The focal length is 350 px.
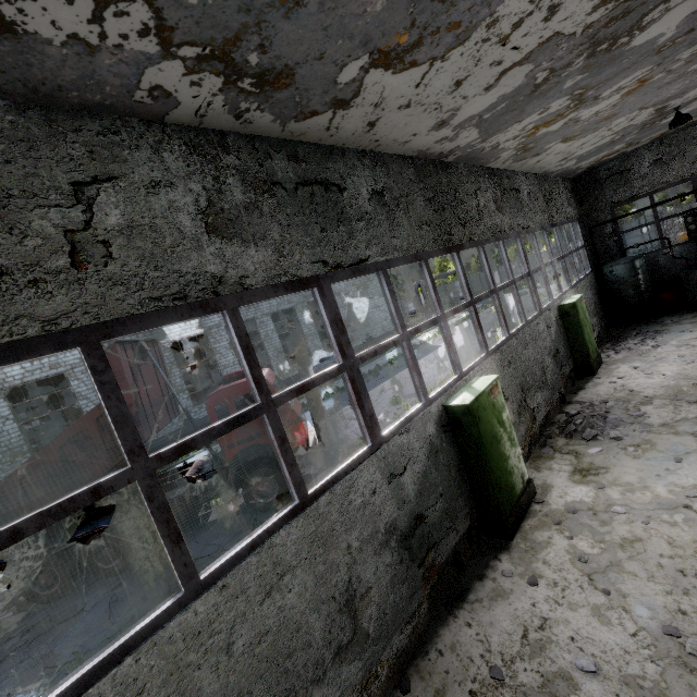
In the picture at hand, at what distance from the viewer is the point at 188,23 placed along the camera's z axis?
8.48 feet

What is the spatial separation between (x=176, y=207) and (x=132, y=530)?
9721 mm

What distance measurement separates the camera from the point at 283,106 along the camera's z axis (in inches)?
153

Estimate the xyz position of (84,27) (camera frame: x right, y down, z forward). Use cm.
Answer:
(-179, -217, 236)

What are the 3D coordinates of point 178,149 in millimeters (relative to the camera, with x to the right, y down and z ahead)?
(-1733, -2021, 3543)

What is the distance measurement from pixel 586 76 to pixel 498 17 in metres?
3.41

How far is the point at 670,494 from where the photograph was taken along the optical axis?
5664mm

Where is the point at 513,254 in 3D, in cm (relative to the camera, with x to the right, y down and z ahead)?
(2378, -1357, 5022)

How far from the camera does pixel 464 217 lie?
7.75 m

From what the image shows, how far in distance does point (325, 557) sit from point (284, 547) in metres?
0.58

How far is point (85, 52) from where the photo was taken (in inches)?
99.7

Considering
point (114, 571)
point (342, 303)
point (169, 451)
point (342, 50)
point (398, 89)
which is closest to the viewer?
point (169, 451)

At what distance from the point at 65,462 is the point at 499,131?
12.6 metres

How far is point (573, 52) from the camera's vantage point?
194 inches

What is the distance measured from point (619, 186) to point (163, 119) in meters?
18.4

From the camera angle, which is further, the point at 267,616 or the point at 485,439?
the point at 485,439

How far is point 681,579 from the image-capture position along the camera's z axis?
436 cm

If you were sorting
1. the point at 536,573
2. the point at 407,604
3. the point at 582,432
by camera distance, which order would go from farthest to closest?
the point at 582,432, the point at 536,573, the point at 407,604

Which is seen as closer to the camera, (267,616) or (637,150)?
(267,616)

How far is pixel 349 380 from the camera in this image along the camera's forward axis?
4672 mm

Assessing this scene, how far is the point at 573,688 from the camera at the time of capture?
3.67 meters

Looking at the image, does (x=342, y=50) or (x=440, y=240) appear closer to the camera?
(x=342, y=50)

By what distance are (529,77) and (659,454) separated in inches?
277
